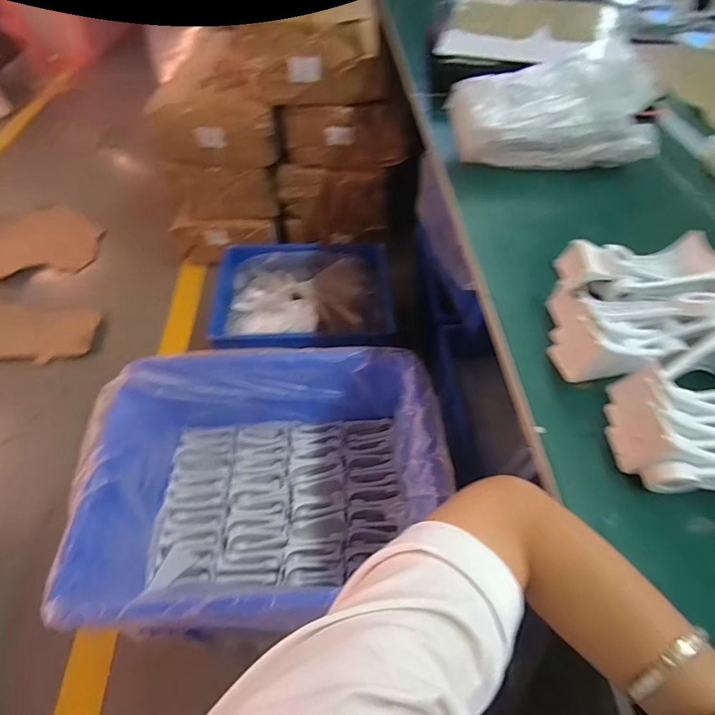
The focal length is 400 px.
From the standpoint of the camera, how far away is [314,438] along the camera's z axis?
0.909 m

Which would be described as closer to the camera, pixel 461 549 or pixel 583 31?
pixel 461 549

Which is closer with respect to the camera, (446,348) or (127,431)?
(127,431)

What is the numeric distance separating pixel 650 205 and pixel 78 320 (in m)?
1.674

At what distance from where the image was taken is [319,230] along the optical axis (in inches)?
62.70

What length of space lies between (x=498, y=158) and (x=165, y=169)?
48.17 inches

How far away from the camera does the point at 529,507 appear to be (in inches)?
10.40

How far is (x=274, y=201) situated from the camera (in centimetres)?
151.7

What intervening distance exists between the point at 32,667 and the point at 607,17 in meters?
2.584

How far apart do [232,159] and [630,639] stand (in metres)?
1.533

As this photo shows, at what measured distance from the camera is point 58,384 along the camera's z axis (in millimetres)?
1382

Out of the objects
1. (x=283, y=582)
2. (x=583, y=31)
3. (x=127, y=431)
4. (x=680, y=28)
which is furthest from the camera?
(x=583, y=31)

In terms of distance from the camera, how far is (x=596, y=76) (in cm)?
56.1

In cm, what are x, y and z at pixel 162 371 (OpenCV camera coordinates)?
(-33.7, 2.5, 69.2)

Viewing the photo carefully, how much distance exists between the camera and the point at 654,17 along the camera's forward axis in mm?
1141

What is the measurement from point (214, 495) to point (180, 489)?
75 mm

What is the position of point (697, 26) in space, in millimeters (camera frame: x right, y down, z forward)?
(877, -855, 1038)

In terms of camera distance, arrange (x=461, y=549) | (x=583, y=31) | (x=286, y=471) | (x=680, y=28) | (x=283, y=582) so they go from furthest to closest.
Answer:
(x=583, y=31), (x=680, y=28), (x=286, y=471), (x=283, y=582), (x=461, y=549)

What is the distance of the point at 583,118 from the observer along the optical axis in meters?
0.560

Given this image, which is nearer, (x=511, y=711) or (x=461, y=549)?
(x=461, y=549)

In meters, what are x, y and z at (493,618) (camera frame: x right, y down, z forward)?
(0.068, 0.132, 0.203)

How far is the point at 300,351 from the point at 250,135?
93.7 cm

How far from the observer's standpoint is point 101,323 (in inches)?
58.18
